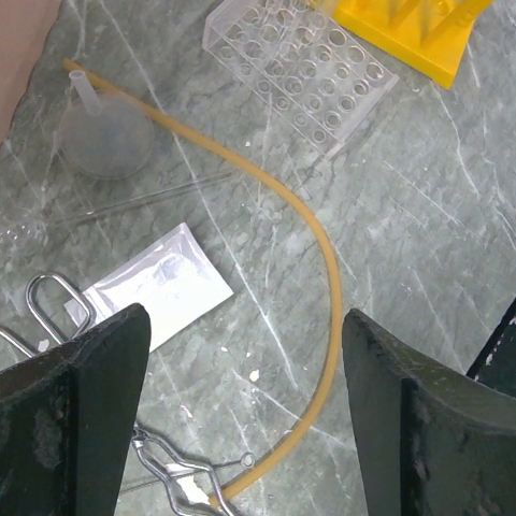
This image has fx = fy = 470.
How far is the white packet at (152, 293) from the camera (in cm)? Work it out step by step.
True size ≈ 5.8 cm
Edges: (130, 260), (179, 331)
Apparent size = sqrt((179 - 130)^2 + (331 - 260)^2) = 86 px
Distance = focal length * true size / apparent size = 470 * 5.8 / 86 = 31.7 cm
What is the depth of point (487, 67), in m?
0.421
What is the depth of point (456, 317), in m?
0.375
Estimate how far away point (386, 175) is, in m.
0.379
